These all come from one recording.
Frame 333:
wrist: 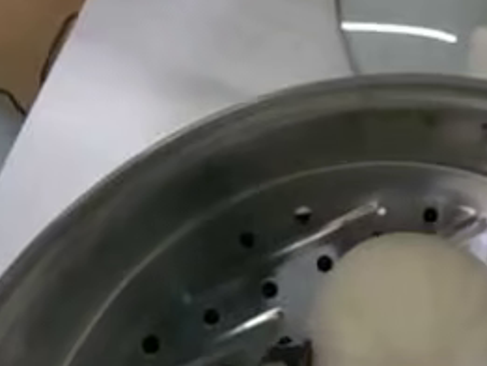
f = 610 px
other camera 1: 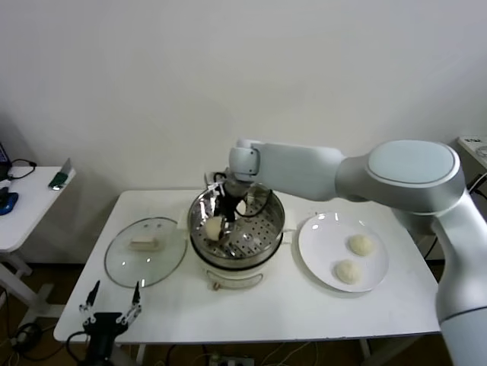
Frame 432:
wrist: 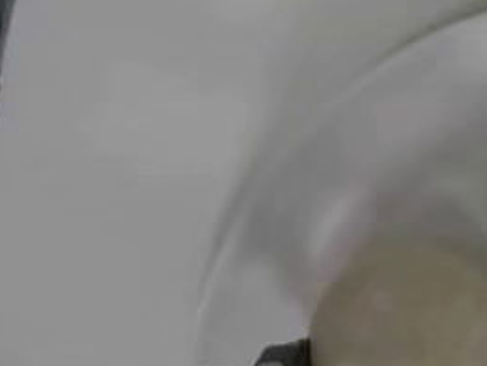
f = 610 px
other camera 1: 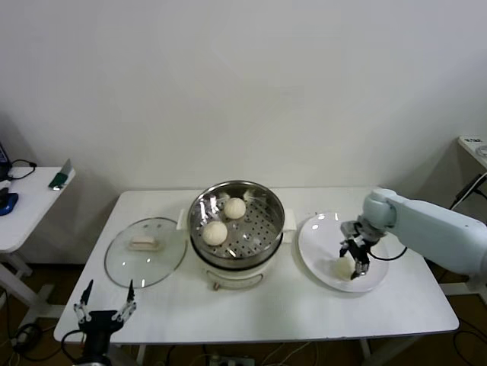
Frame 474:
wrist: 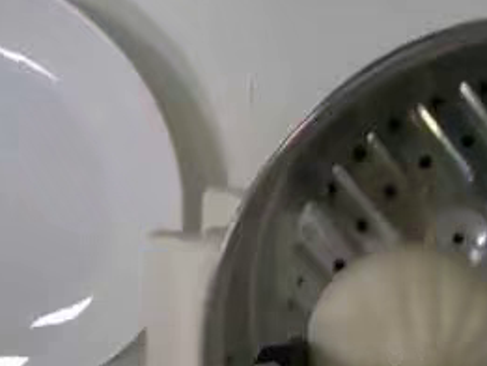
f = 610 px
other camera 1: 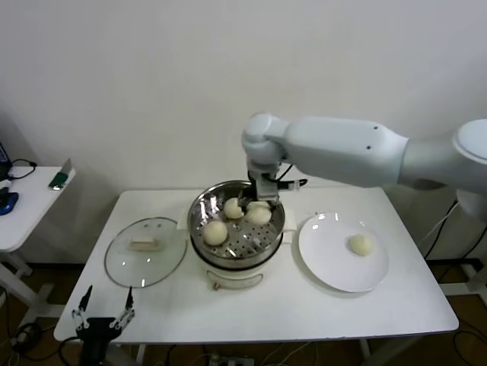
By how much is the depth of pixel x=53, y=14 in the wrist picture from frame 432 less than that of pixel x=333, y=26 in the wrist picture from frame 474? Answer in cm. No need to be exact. 15 centimetres
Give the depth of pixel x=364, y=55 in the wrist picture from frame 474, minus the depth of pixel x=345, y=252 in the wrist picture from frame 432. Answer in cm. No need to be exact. 19 centimetres
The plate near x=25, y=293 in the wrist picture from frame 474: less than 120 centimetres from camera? yes
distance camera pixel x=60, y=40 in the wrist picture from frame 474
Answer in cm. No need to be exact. 46 centimetres
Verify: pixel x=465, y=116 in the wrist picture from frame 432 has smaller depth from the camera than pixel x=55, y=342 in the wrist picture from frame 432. yes
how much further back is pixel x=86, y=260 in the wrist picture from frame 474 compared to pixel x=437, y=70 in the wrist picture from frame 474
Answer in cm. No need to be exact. 22 centimetres
